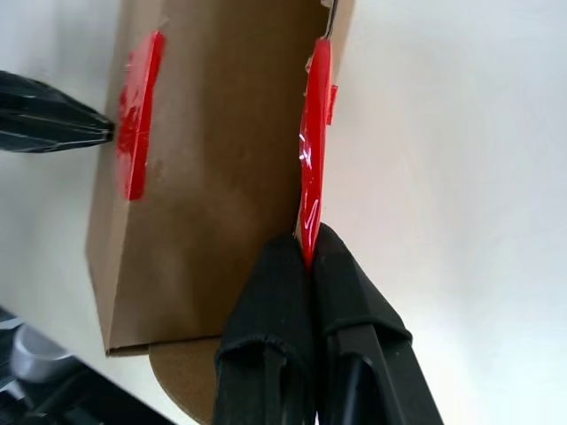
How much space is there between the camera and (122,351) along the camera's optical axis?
10.3 centimetres

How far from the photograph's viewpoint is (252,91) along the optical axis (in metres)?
0.103

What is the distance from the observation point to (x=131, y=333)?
0.336 feet

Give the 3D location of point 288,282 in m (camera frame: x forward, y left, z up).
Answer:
(0.064, -0.002, -0.013)

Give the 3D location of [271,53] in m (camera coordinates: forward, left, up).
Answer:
(0.102, 0.001, 0.047)

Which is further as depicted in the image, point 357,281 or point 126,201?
point 126,201

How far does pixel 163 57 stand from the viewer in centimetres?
9.5

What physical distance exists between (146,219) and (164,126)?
27 millimetres

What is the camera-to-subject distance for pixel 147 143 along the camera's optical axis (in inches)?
3.78

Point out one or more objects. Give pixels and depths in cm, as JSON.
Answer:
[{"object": "red tape", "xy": [311, 160], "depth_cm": 7.7}]

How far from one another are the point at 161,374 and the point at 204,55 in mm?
91

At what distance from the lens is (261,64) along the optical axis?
0.334ft

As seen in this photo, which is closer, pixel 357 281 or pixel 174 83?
pixel 357 281

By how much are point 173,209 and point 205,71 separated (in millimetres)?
40

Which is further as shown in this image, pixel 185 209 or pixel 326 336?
pixel 185 209

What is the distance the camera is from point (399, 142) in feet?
0.553

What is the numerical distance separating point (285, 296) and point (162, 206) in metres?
0.053

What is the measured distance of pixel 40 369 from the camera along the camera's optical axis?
0.383 m
